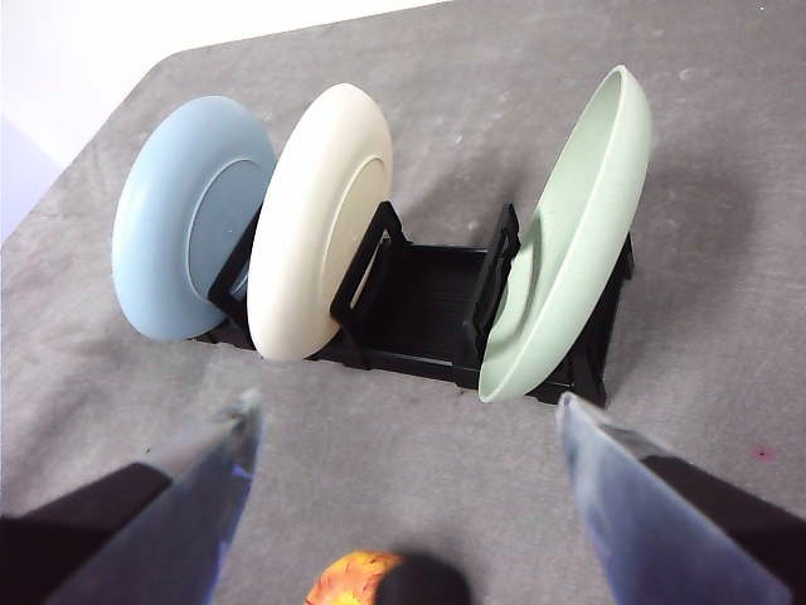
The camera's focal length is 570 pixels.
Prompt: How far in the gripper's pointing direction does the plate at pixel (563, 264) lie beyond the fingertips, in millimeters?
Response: around 115 millimeters

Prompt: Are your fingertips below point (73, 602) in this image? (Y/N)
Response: N

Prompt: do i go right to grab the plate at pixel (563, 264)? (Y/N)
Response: Y

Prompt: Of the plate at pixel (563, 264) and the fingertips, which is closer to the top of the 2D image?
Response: the plate at pixel (563, 264)

